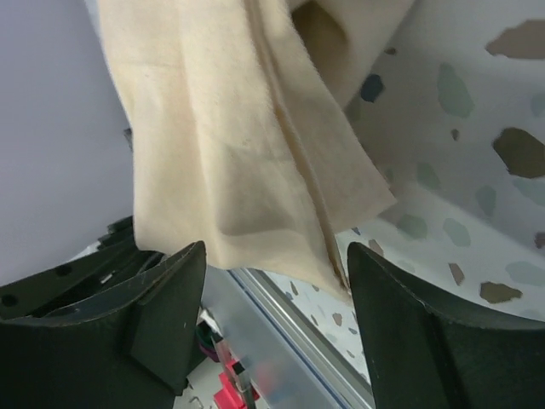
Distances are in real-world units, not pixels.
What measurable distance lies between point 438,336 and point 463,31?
0.359 feet

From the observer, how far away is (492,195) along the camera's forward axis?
13.7cm

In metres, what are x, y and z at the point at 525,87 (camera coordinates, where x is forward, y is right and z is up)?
(0.111, 0.083, 0.041)

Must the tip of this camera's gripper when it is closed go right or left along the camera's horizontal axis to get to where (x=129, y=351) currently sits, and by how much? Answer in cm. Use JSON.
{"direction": "left", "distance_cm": 3.2}

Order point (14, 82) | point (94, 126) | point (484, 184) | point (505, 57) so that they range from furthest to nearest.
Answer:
point (94, 126) → point (14, 82) → point (484, 184) → point (505, 57)

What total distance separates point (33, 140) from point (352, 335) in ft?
2.26

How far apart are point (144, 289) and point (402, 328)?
0.225 ft

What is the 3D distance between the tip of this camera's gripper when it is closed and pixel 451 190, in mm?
85

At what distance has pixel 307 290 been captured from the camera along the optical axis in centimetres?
33.4

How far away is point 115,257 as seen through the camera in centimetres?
22.8

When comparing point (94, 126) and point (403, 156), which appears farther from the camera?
point (94, 126)

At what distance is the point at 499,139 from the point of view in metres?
0.13

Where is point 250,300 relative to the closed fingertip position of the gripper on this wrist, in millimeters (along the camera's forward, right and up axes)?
(359, -42, -119)

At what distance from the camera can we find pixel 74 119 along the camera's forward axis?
666 mm

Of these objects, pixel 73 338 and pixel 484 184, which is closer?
pixel 73 338

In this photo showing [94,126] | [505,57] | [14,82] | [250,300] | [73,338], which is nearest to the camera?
[73,338]

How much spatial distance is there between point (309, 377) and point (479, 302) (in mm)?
337

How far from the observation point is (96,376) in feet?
0.20

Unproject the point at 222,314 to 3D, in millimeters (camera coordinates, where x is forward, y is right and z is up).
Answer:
(787, -133, -247)

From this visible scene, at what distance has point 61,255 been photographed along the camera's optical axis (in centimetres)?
81.0

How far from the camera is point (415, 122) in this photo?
151 millimetres

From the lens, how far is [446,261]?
0.568 ft

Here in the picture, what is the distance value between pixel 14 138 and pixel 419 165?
2.423ft

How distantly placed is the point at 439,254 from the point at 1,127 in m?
0.75

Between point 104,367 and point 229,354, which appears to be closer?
point 104,367

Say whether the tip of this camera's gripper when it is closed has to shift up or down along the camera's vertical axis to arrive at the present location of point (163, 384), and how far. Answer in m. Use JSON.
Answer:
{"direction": "down", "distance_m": 0.032}

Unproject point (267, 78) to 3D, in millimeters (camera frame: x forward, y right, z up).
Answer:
(110, -4, 43)
